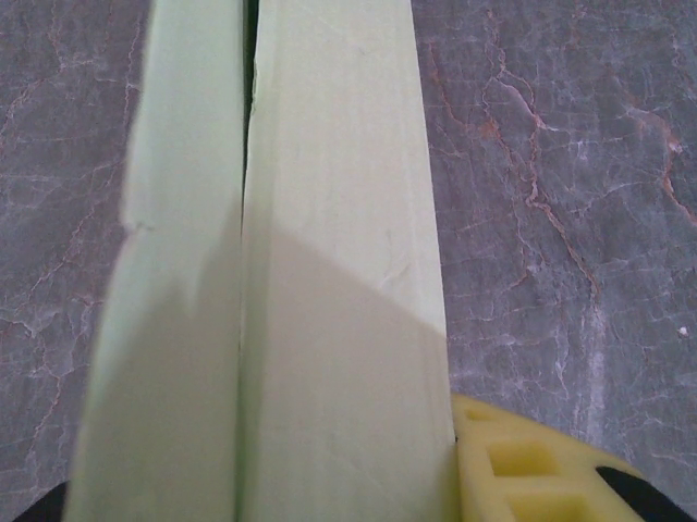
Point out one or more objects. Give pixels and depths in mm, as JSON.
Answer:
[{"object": "box", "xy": [328, 273], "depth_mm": 72}]

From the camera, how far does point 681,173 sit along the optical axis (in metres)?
0.206

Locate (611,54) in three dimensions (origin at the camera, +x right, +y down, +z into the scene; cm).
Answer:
(15.0, -11.6, 23.7)

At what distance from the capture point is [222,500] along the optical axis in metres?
0.057

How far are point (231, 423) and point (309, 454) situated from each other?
0.012 m

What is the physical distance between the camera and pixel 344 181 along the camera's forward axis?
0.081 meters

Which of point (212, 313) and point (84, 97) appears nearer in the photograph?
point (212, 313)

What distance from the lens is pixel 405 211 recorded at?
8.1 cm

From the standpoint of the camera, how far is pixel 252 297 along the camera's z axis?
0.227 feet

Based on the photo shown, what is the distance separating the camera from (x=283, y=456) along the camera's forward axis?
61 millimetres

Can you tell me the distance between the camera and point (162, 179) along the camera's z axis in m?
0.072

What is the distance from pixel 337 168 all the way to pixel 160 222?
0.033m

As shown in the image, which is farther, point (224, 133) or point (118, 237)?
point (118, 237)

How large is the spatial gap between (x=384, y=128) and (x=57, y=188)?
19.2 cm

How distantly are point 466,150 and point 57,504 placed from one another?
8.08 inches

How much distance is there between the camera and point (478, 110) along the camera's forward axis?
8.79 inches

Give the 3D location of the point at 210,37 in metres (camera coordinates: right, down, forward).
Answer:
(-0.027, -0.046, 0.087)

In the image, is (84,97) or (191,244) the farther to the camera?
(84,97)
